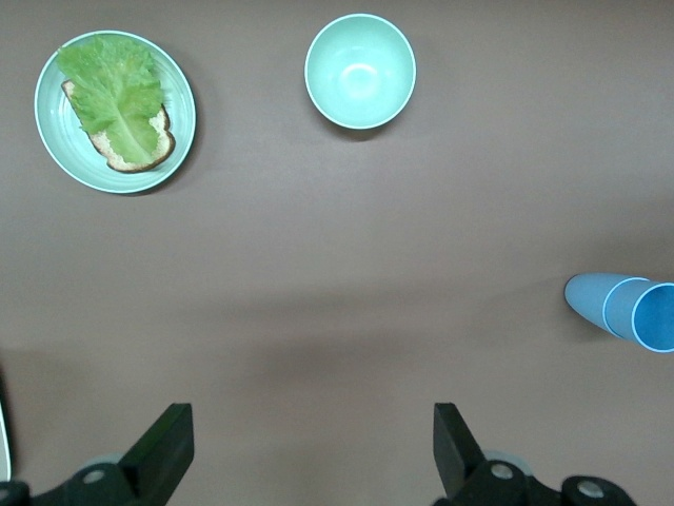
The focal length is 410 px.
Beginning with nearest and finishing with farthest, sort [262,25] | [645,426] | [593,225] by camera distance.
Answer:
[262,25]
[593,225]
[645,426]

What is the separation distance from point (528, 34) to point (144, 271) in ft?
2.032

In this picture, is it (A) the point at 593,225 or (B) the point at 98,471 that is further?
(A) the point at 593,225

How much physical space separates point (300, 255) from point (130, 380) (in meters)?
0.309

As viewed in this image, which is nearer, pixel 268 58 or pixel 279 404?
pixel 268 58

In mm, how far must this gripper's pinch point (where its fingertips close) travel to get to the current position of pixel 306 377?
451

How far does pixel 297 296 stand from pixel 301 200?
0.135 m

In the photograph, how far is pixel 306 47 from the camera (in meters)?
0.540

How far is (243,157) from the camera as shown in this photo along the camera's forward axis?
1.822 feet

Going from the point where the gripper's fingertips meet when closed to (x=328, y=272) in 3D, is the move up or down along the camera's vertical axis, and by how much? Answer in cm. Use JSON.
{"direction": "up", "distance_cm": 4.1}

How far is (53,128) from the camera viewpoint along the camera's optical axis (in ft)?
1.734

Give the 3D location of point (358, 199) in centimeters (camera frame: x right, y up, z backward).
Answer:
(2.5, 8.0, -56.8)

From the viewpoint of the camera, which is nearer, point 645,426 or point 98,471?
point 98,471

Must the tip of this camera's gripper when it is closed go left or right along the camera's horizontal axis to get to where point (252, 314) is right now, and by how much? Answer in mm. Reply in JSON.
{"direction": "left", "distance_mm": 116}

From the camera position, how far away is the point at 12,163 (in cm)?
54.4

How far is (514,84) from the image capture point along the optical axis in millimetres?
556

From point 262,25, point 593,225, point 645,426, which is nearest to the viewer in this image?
point 262,25

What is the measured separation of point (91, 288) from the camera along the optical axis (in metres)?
0.570

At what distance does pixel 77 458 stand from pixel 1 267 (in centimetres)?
29.8

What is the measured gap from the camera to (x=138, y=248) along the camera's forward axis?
22.26 inches

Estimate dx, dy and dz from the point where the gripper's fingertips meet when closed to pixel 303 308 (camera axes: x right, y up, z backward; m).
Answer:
(-0.042, -0.010, -0.421)

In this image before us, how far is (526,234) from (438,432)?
508 millimetres

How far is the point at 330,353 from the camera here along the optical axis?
0.596 metres

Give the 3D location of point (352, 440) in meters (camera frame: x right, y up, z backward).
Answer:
(0.018, -0.276, -0.615)

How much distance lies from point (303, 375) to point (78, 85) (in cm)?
48.9

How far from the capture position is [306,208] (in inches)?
22.33

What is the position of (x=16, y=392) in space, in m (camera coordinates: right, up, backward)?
(-0.468, -0.195, -0.585)
